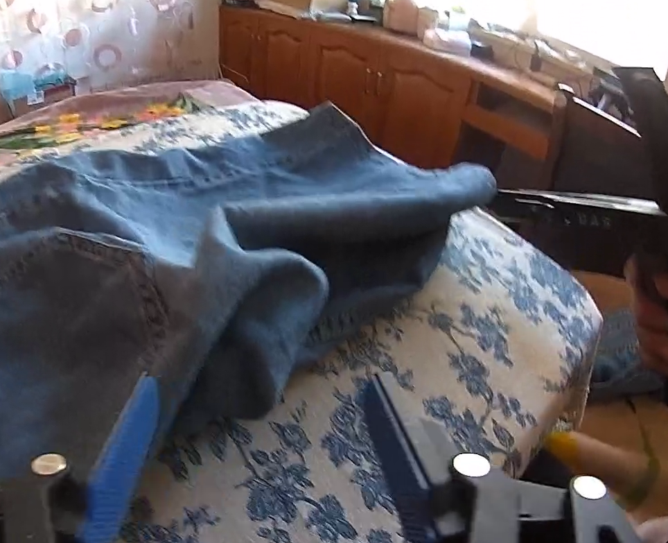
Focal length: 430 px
Query: Work out which of the point at (40, 409) and the point at (543, 179) is closer to the camera.
Result: The point at (40, 409), it seems.
Query: Work out which of the point at (194, 487) and the point at (567, 114) is closer to the camera.
Result: It looks like the point at (194, 487) is nearer.
Query: How much distance separates the camera from the point at (366, 100) (m)?
Result: Roughly 1.526 meters from the viewpoint.
Query: Estimate the camera's range to the point at (350, 218). I need it in m.
Result: It's roughly 0.217 meters from the lens.
Query: Work out how far the point at (289, 234) is from the camera's viewpoint. I need it in m.
Result: It's 0.193 meters away.
Query: Checking: how far is the point at (289, 234) from the point at (40, 409) (m)?
Result: Around 0.141 meters, point to point.
